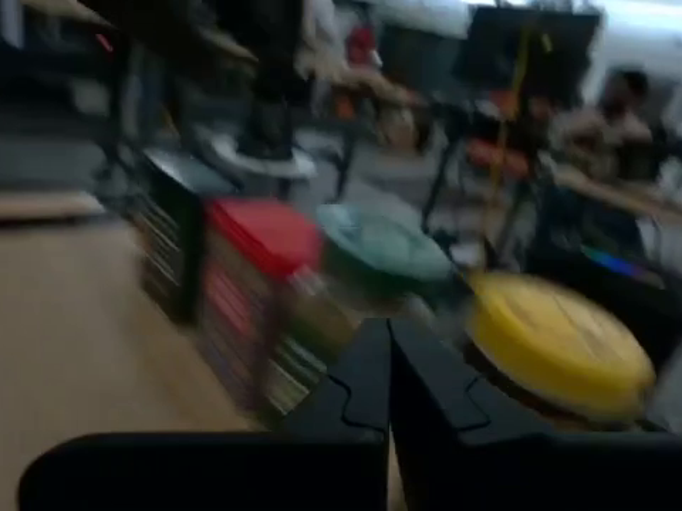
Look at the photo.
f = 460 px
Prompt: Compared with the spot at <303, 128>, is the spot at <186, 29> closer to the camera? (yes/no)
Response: yes

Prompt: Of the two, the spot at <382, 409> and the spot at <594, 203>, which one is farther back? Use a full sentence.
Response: Of the spot at <382, 409> and the spot at <594, 203>, the more distant from the viewpoint is the spot at <594, 203>.

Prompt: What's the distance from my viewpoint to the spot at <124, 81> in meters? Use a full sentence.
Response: The camera is separated from the spot at <124, 81> by 2.51 metres.

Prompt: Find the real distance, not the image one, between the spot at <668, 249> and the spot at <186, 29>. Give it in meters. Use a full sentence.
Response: The spot at <186, 29> lies at a distance from the spot at <668, 249> of about 2.44 metres.

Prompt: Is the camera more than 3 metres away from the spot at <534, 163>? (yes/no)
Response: no

